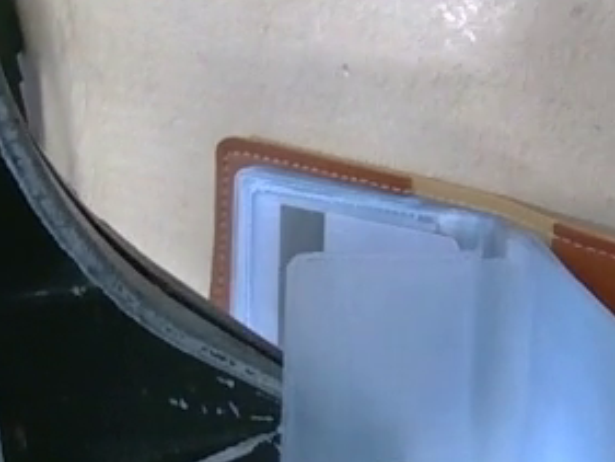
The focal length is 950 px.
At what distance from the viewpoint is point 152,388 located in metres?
0.165

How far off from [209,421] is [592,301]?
0.074m

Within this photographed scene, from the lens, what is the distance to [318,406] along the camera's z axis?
0.165 m

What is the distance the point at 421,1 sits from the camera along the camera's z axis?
0.215 metres

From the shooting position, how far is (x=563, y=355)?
18.4 cm

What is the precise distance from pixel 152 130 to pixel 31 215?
0.141 metres

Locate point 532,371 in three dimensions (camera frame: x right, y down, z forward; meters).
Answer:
(0.046, 0.029, 0.190)

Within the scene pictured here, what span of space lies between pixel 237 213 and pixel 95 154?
0.066 m

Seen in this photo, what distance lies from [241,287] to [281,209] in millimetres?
26

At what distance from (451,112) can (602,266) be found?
54mm

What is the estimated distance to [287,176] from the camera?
237 mm

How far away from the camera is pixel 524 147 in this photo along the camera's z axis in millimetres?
203

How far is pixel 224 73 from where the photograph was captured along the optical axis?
258mm

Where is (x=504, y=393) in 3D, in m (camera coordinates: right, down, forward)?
(0.041, 0.033, 0.193)

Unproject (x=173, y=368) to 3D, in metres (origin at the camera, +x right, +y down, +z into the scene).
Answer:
(-0.021, 0.023, 0.166)

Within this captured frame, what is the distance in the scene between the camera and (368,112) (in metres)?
0.230

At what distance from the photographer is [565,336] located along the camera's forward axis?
0.183 meters

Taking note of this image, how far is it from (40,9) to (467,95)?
0.144 m
